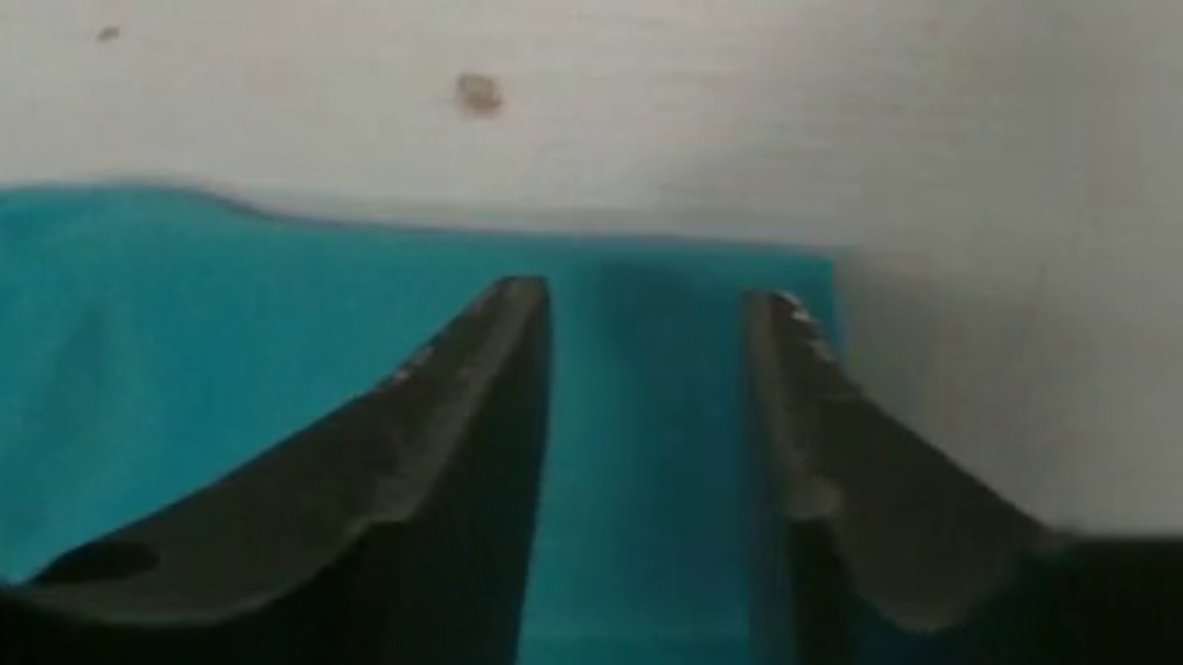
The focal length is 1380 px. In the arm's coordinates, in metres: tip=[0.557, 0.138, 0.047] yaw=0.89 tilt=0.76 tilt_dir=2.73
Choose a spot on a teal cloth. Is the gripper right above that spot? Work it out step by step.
Teal cloth: pixel (36, 362)
Where the gripper would land: (699, 266)
Gap right in the image ≈ -0.097 m
Gap up in the image ≈ -0.020 m
Image right, in the arm's axes = (cos(yaw), sin(yaw)) = (cos(0.89), sin(0.89)) = (0.629, 0.777)
Image up, in the arm's axes = (-sin(yaw), cos(yaw)) = (-0.777, 0.629)
Move = gap right × image right + gap up × image up = -0.097 × (0.629, 0.777) + (-0.020) × (-0.777, 0.629) = (-0.045, -0.088) m
Target = tip + move = (0.557, 0.138) + (-0.045, -0.088) = (0.512, 0.050) m
Length of the move = √((-0.045)² + (-0.088)²) = 0.099 m
Lined up (within 0.02 m)? 0.099 ≥ 0.02, so no
